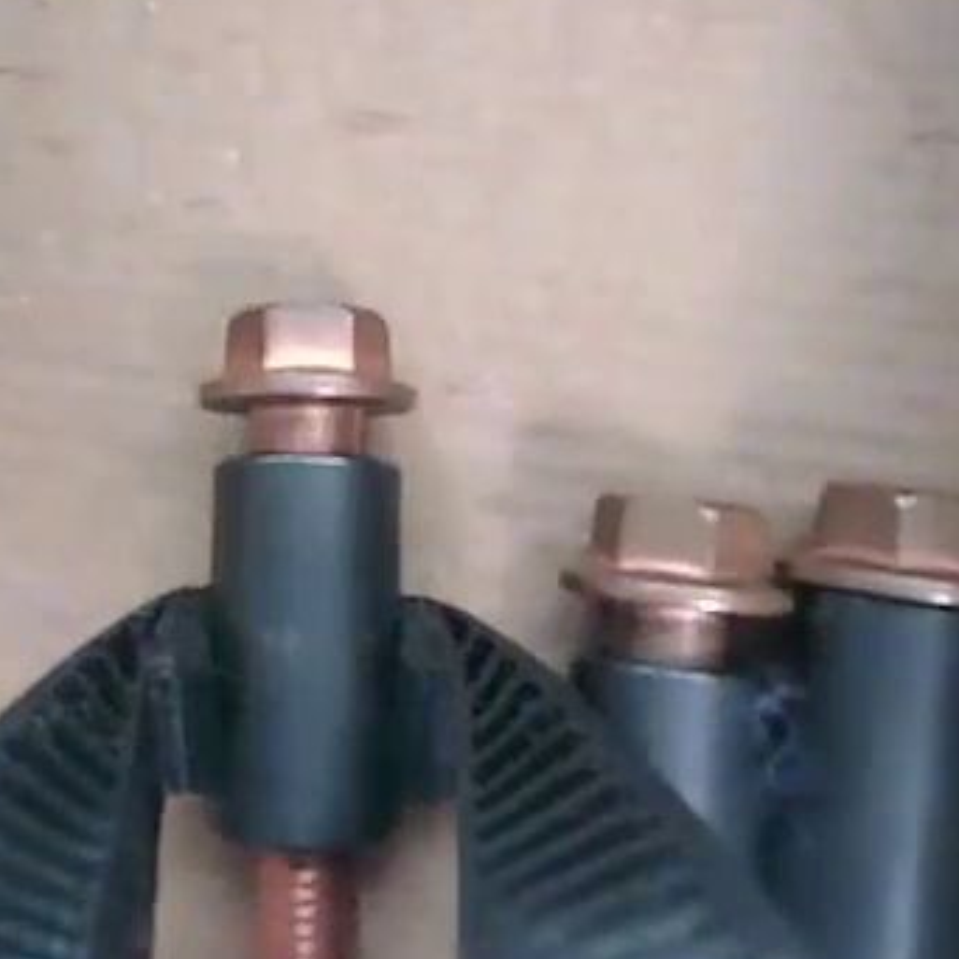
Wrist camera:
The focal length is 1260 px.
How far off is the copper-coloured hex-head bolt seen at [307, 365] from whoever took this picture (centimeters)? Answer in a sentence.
The copper-coloured hex-head bolt seen at [307, 365] appears at a camera distance of 11.9 cm.

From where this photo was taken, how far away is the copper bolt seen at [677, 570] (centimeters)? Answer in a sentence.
The copper bolt seen at [677, 570] sits 11.7 cm from the camera.

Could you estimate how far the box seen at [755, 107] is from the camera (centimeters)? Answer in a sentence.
The box seen at [755, 107] is at a depth of 14.2 cm.

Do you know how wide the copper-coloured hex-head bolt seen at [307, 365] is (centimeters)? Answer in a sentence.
To fit around the copper-coloured hex-head bolt seen at [307, 365], the fingers should spread 1.7 cm.

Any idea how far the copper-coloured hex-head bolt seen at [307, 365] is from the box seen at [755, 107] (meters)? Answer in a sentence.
The estimated distance from the box seen at [755, 107] to the copper-coloured hex-head bolt seen at [307, 365] is 0.061 m.

